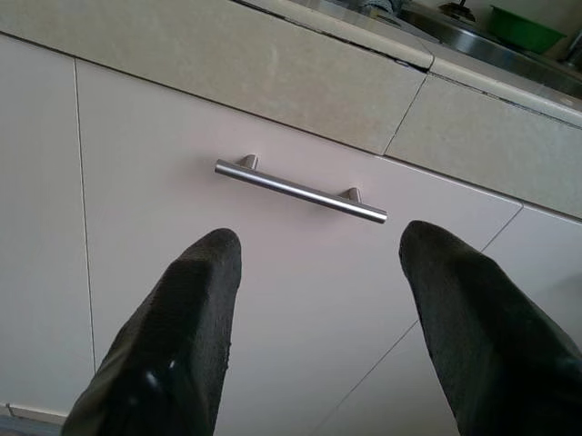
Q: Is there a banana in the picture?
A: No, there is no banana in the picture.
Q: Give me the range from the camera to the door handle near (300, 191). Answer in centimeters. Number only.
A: 30.9
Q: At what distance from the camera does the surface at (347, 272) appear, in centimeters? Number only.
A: 40.3
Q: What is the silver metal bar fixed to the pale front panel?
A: It is a cabinet handle.
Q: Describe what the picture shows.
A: Two dark gripper fingers point toward a white cabinet front with a silver bar handle, below a tiled counter edge with a sink and a green container at the top right.
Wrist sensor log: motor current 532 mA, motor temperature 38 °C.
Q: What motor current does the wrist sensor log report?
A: The motor current is 532 mA.
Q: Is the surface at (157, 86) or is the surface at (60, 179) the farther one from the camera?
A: surface at (60, 179)
